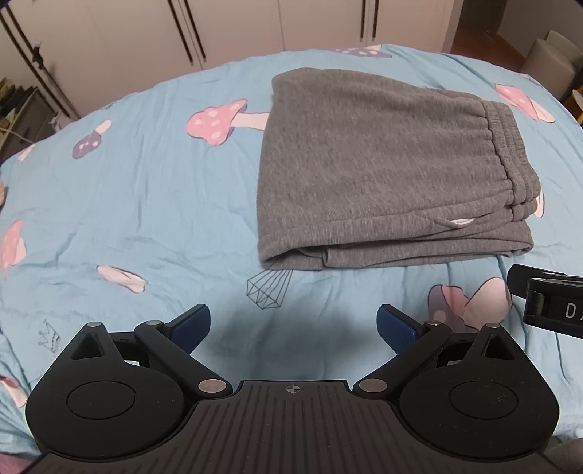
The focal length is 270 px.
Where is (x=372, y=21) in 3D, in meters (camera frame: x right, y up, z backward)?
(0.360, 0.989, -0.895)

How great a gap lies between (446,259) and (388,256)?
72mm

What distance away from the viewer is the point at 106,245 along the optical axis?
307mm

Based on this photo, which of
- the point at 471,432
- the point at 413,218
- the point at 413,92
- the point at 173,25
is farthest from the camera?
the point at 173,25

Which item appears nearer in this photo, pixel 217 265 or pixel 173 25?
pixel 217 265

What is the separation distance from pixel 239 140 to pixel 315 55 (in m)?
0.265

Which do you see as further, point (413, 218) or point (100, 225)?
point (100, 225)

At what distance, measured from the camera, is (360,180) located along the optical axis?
0.245 m

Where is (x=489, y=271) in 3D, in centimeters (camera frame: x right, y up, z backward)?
(22.4, -3.5, -24.9)

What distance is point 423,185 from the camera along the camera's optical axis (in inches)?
9.33

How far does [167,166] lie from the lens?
1.137 feet

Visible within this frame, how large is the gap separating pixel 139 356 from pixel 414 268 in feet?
0.843

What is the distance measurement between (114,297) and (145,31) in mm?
1185

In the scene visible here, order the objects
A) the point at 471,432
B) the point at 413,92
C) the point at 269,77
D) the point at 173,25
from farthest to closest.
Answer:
the point at 173,25 → the point at 269,77 → the point at 413,92 → the point at 471,432

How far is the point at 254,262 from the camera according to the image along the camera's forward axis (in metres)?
0.282

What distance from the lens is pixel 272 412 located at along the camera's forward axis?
0.170 ft

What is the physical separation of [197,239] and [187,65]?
1.165m

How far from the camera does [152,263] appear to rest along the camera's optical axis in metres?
0.291

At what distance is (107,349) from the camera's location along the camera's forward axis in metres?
0.067

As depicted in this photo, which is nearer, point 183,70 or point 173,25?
point 173,25

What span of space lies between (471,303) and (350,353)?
5.59 inches

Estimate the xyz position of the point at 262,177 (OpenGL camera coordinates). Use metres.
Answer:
(-0.031, 0.063, -0.271)

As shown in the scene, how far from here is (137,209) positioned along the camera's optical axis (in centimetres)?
32.2
